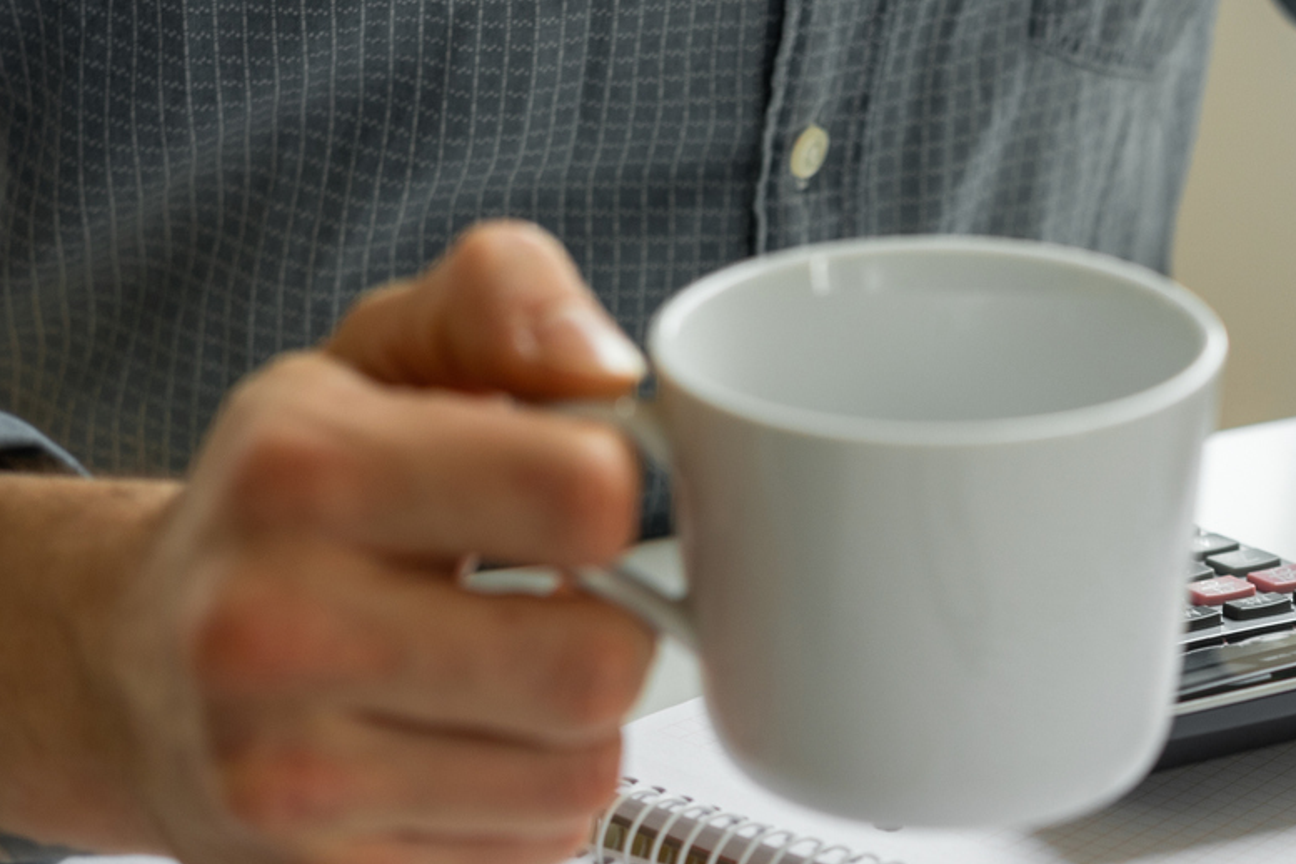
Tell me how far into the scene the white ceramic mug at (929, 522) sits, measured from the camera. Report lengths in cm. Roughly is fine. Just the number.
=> 59
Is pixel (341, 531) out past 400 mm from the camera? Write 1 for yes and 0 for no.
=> 1
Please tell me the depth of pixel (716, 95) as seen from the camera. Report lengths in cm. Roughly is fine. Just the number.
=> 97
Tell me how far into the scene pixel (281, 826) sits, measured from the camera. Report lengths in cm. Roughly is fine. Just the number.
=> 62
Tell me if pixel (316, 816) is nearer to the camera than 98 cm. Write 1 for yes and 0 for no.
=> 1
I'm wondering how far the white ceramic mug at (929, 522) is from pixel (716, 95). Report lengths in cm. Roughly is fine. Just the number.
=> 41
